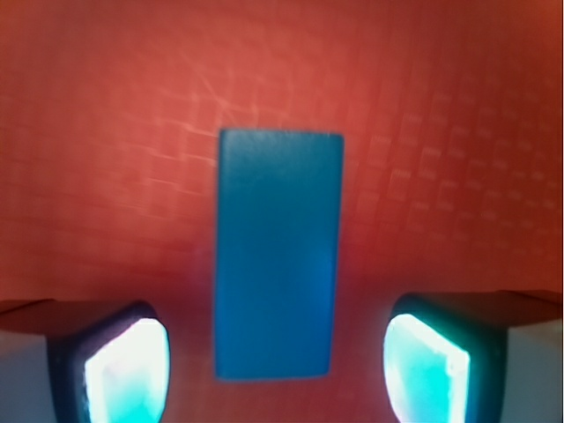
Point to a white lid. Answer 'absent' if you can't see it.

absent

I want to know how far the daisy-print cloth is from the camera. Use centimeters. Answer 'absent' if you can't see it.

absent

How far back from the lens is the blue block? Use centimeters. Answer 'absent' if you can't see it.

6.7 cm

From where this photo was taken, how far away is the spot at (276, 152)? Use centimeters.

6.5 cm

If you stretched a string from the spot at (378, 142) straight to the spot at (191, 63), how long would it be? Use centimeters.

5.7 cm

